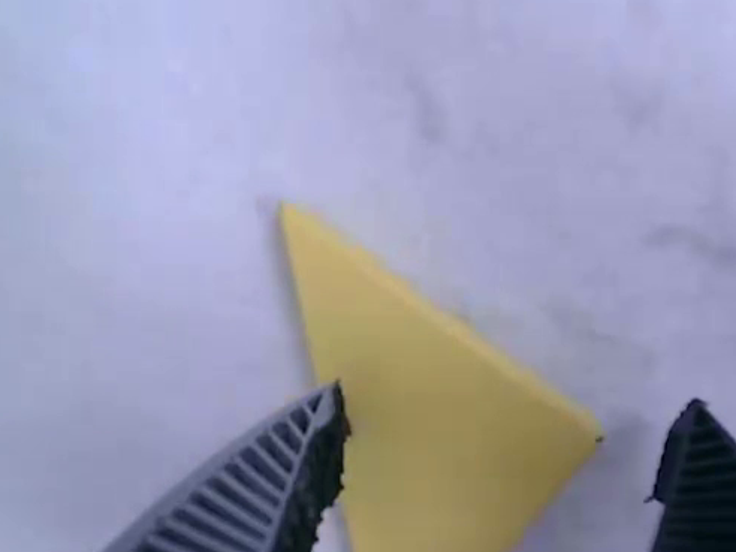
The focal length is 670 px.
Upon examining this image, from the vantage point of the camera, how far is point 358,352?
4.75 inches

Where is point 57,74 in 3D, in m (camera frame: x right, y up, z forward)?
(-0.055, 0.036, 0.122)

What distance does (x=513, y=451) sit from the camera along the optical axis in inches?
4.78

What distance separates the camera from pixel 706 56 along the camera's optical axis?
0.112m

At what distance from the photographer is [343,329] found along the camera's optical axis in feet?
0.394

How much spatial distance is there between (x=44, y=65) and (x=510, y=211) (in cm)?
8.7

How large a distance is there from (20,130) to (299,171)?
0.168 ft

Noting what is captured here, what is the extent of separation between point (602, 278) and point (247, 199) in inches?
2.59

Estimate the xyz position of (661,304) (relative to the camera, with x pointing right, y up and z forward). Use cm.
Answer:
(5.3, -0.5, 12.1)

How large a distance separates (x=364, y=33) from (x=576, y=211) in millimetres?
48

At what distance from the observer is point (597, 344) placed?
12.4cm

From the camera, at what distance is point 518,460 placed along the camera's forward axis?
12.2cm

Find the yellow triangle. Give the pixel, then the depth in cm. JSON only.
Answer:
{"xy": [424, 421], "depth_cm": 12.2}

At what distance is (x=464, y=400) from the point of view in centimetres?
12.0

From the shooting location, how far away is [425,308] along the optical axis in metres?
0.120

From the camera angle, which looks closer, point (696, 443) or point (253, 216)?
point (696, 443)
